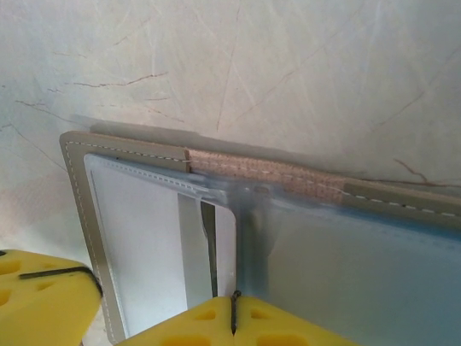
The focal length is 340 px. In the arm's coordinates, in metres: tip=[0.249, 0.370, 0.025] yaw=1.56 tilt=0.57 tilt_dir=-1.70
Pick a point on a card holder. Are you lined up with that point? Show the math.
Card holder: at (386, 274)
Spot straight below the gripper: (254, 291)
Gap right in the image ≈ 0.035 m
Gap up in the image ≈ 0.019 m
Image right, in the arm's axes = (cos(yaw), sin(yaw)) = (cos(1.56), sin(1.56)) = (0.011, 1.000)
Image up, in the arm's axes = (-sin(yaw), cos(yaw)) = (-1.000, 0.011)
Move = gap right × image right + gap up × image up = 0.035 × (0.011, 1.000) + 0.019 × (-1.000, 0.011) = (-0.019, 0.035) m
New position = tip + move = (0.249, 0.370) + (-0.019, 0.035) = (0.230, 0.405) m
Distance to move = √((-0.019)² + 0.035²) = 0.040 m
Lined up (within 0.02 m)? 0.040 ≥ 0.02, so no
